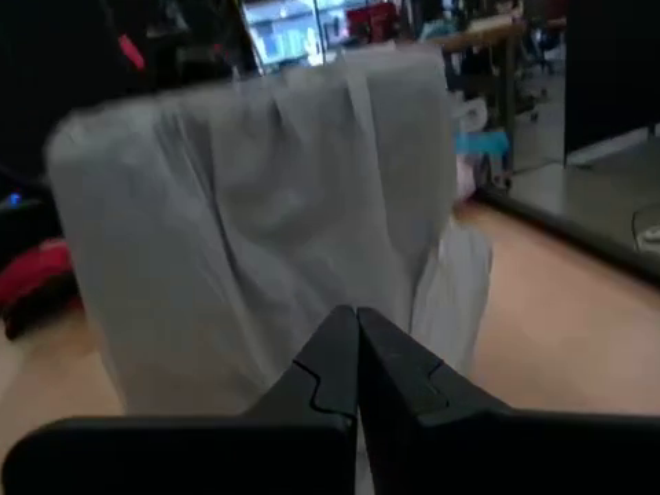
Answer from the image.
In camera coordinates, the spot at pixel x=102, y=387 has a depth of 45.9 centimeters.
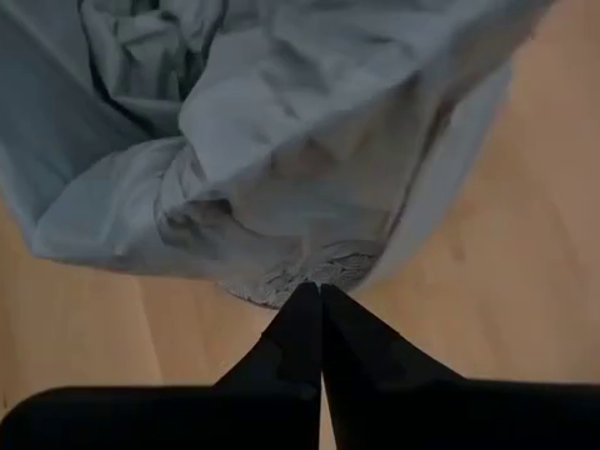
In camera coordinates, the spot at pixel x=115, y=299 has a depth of 37.0 centimeters.
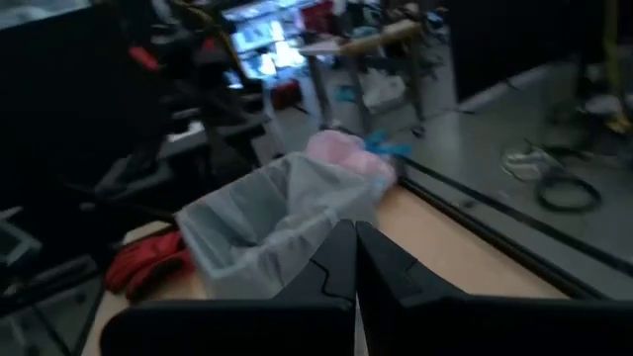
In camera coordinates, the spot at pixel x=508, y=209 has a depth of 207.8 centimeters.
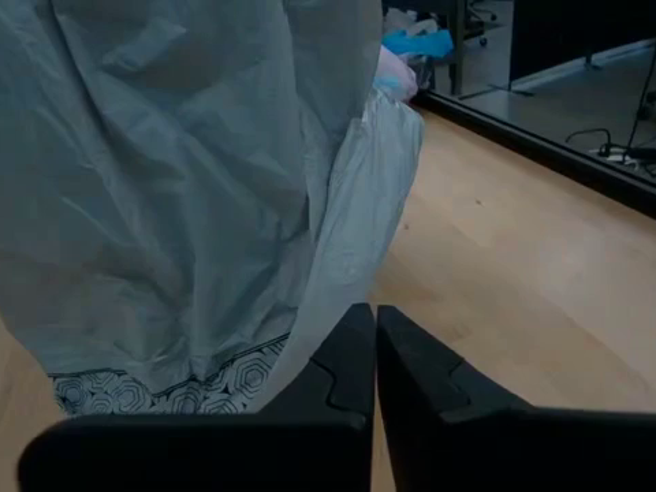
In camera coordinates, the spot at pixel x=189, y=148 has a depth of 19.0 centimeters.
